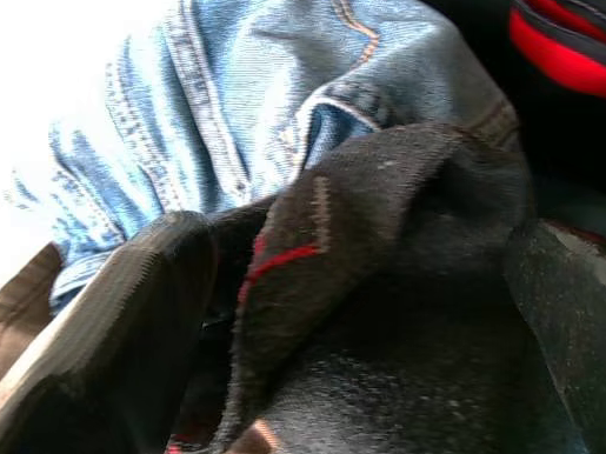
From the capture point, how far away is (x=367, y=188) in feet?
0.327

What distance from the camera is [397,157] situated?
0.103 meters

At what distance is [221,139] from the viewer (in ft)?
0.647

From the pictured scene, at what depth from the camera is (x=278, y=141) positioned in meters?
0.150

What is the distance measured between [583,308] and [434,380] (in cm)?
3.2

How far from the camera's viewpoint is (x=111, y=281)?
0.070 m

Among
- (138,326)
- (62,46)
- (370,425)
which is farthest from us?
(62,46)

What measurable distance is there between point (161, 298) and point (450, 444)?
5.7 centimetres

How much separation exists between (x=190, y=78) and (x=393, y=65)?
0.313ft

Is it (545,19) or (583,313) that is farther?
(545,19)

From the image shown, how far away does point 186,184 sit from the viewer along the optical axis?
0.682 feet

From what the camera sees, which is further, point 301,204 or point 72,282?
point 72,282

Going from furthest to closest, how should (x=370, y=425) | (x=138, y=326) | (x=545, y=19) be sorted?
(x=545, y=19) → (x=370, y=425) → (x=138, y=326)

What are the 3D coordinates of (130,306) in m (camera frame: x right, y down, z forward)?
(-0.023, 0.011, 0.067)

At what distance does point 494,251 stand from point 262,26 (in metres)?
0.126

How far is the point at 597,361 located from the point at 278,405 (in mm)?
57

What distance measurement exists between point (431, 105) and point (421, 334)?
74 mm

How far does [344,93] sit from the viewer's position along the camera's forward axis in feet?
0.423

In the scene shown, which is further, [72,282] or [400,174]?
[72,282]

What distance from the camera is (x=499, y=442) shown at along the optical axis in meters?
0.086

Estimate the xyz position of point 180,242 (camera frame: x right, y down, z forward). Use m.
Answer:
(-0.020, 0.003, 0.082)

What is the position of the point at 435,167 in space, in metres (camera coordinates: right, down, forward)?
(0.029, -0.013, 0.102)

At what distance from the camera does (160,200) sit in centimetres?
21.5
